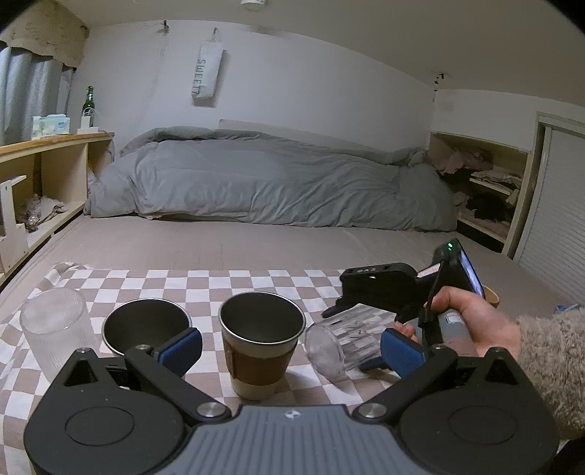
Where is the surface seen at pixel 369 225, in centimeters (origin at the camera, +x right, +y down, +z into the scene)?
(36.5, -19.0, 123.5)

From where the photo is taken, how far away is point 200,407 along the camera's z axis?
62mm

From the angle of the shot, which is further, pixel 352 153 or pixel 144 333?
pixel 352 153

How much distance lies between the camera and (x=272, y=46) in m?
1.080

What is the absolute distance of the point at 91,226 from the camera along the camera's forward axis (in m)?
0.748

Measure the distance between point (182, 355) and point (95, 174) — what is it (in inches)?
56.87

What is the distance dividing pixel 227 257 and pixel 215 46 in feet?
3.399

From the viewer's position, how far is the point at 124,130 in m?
1.062

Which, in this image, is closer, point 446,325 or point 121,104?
point 446,325

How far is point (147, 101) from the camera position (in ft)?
3.395

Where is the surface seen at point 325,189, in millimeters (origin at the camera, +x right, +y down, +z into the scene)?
(156, -350, 1200)

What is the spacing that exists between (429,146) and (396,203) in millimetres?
747

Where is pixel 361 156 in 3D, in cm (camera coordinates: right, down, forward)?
(39.7, -62.8, 143.9)

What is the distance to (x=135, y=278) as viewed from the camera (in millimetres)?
439

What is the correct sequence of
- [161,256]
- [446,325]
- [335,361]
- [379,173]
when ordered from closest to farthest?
[446,325] → [335,361] → [161,256] → [379,173]

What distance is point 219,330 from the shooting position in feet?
1.217

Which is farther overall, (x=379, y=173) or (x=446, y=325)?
(x=379, y=173)

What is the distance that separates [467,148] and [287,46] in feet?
4.470

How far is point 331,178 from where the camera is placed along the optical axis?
1.243 m

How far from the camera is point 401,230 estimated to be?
128.7 centimetres

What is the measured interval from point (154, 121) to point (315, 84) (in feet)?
2.867

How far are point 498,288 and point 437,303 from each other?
3.026 ft

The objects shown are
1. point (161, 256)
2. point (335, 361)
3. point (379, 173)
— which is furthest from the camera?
point (379, 173)
